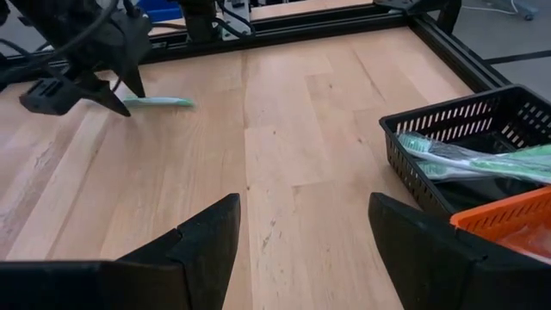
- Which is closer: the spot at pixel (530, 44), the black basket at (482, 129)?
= black basket at (482, 129)
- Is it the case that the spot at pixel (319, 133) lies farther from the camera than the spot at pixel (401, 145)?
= Yes
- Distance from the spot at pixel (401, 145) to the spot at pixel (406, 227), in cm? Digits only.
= 18.6
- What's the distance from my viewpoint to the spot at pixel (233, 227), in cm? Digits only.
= 9.3
